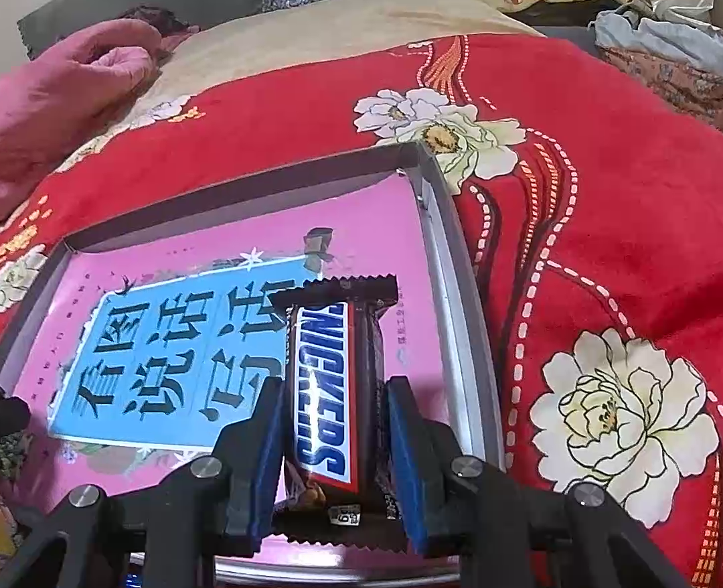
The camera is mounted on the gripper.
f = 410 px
Depth estimate for pixel (x=123, y=331), please. Report lengths in centimeters.
22.5cm.
The pink quilt at (x=9, y=130) is how far from the camera? Report lengths in centimeters.
48.9cm.
Report the depth value at pixel (x=170, y=360). Report lengths in centimeters.
20.0cm.
How distant is pixel (x=55, y=218) from the pink quilt at (x=9, y=130)? Report lengths in centimeters.
36.1cm.
Report the depth value at pixel (x=55, y=218). Report lengths in centimeters.
37.7cm.
Depth estimate for pixel (x=53, y=461), please. Report lengths in centimeters.
16.8cm.
